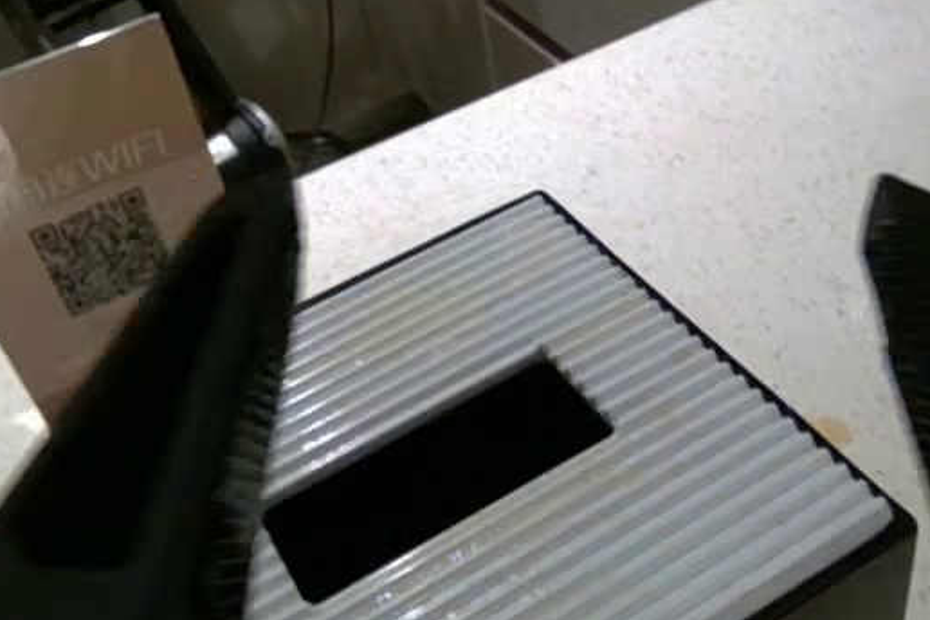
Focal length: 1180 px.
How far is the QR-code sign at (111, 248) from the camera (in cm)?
43.4
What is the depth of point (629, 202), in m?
0.54
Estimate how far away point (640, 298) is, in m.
0.27
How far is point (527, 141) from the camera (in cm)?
59.0
